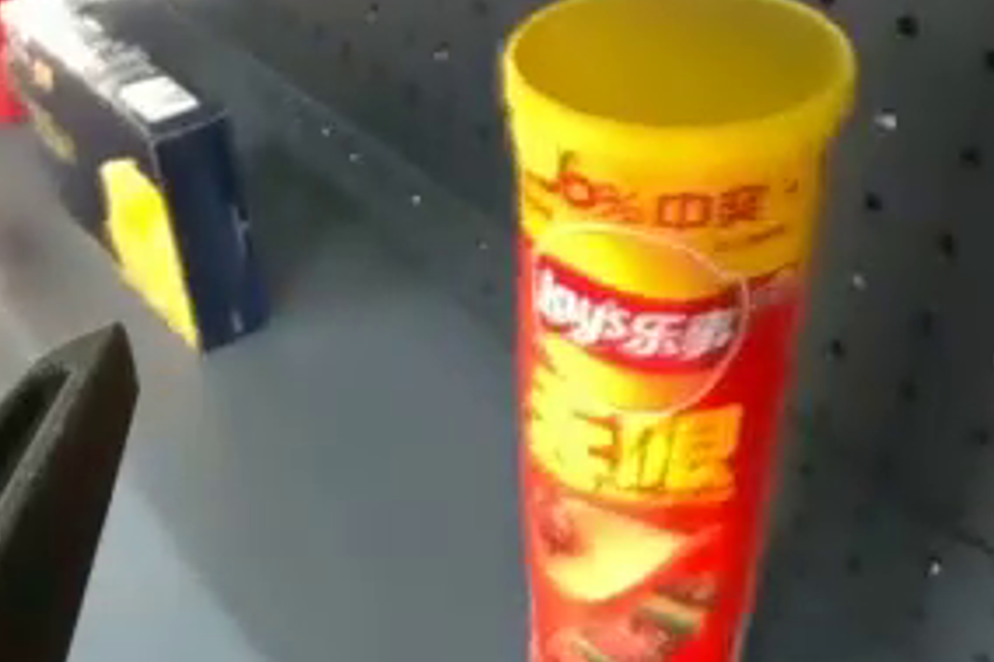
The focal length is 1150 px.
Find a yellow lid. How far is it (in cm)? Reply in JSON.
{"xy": [684, 61], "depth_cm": 22.9}
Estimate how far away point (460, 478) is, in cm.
42.8
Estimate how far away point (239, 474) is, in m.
0.43
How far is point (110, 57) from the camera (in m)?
0.46
